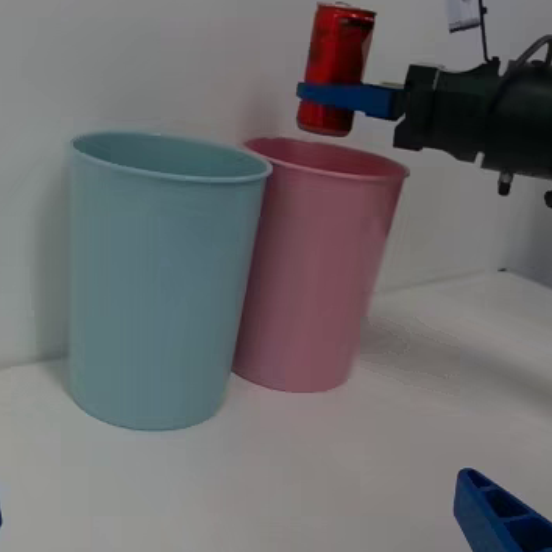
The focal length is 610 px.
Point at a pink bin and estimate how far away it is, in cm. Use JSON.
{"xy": [322, 234], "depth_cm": 50.9}
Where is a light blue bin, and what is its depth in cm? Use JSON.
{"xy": [161, 256], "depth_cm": 42.4}
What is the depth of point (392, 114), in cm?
45.2
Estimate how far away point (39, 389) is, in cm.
52.7
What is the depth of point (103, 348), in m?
0.466
